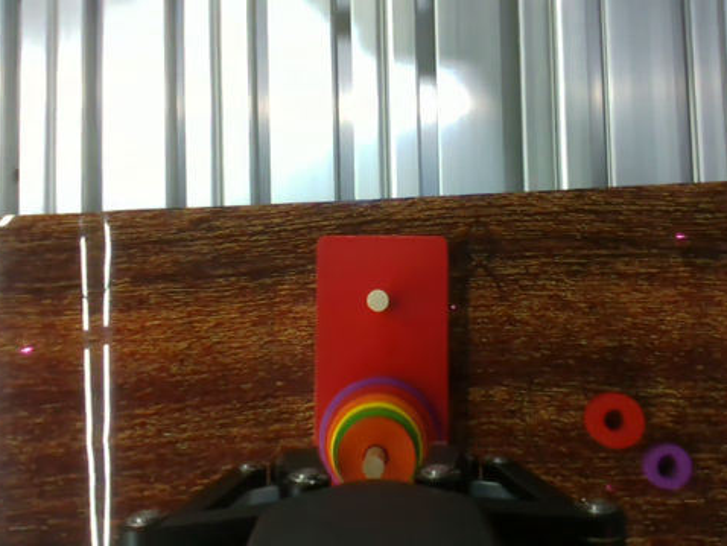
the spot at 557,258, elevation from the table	0.000 m
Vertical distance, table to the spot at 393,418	0.047 m
